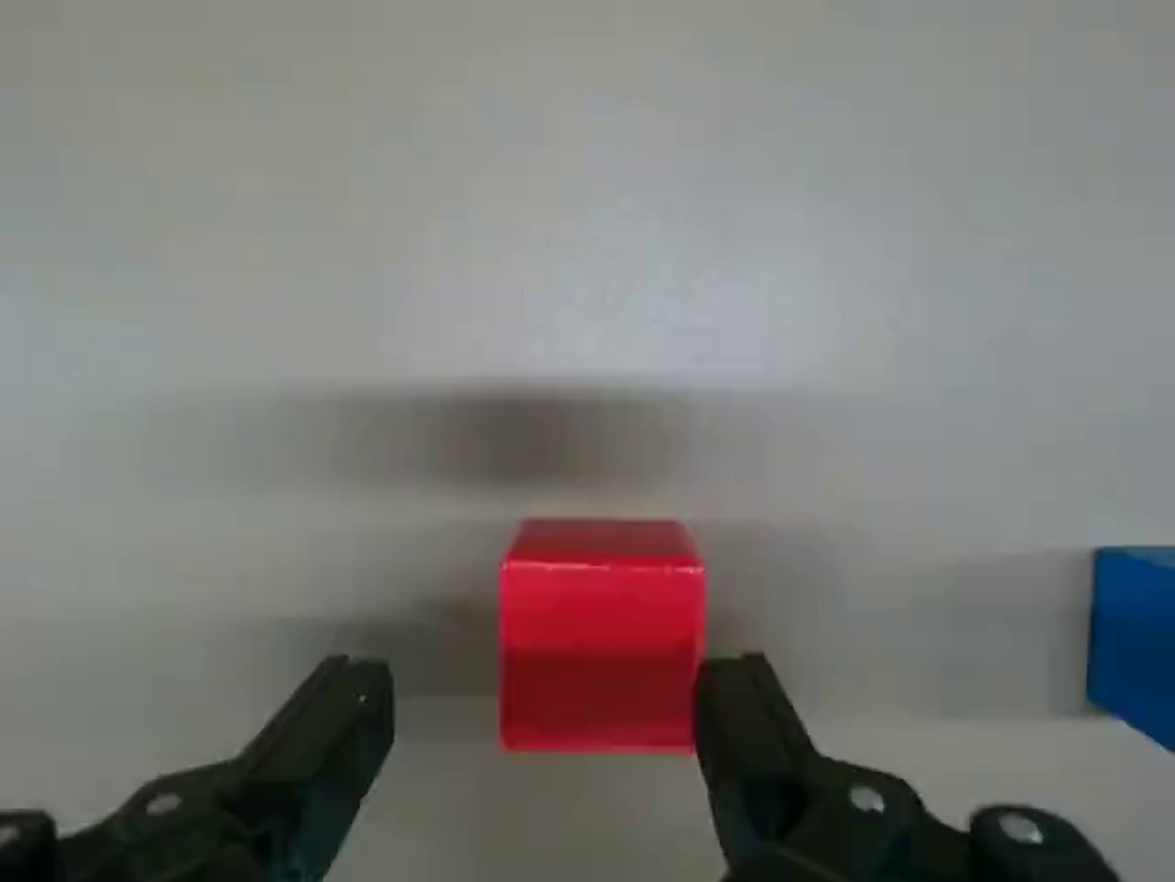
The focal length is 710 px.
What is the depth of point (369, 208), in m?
0.21
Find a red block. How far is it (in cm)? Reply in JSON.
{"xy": [603, 634], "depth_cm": 16.9}
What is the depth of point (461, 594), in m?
0.22
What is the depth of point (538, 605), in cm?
16.9
